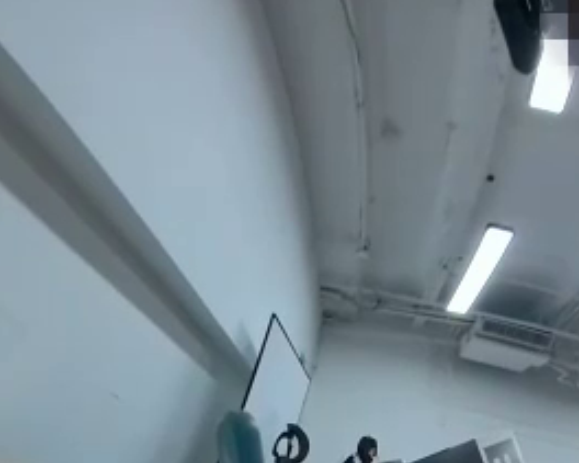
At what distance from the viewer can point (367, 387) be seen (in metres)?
3.800

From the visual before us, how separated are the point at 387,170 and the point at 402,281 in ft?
4.765

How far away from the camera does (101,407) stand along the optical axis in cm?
91.0

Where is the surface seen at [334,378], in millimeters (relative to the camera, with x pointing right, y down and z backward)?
(628, 1748, -3902)

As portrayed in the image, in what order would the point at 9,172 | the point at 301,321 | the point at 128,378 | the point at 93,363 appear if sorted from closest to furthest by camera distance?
the point at 9,172, the point at 93,363, the point at 128,378, the point at 301,321

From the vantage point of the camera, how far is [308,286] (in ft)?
10.596

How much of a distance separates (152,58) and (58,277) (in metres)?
0.730

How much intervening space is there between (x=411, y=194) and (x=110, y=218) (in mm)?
2556

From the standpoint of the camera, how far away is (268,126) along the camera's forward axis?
198.6 cm

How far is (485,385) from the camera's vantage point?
12.096ft

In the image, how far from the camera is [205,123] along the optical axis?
4.262 ft

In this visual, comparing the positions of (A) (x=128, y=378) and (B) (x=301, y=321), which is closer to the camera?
(A) (x=128, y=378)

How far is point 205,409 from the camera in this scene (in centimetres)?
167.8

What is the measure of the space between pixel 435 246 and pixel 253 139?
2.279 m

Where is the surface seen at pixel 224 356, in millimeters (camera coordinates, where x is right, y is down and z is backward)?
(-363, 728, -1843)

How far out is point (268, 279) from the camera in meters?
2.110

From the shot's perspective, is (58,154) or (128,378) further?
(128,378)

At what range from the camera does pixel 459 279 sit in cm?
282.8

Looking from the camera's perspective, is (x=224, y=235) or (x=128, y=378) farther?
(x=224, y=235)

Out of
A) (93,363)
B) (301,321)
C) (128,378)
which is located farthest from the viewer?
(301,321)

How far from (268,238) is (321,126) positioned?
96.6 centimetres

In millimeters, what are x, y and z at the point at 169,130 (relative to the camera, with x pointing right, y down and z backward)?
(-368, -346, -1078)

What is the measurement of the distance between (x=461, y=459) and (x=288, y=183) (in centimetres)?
227.6
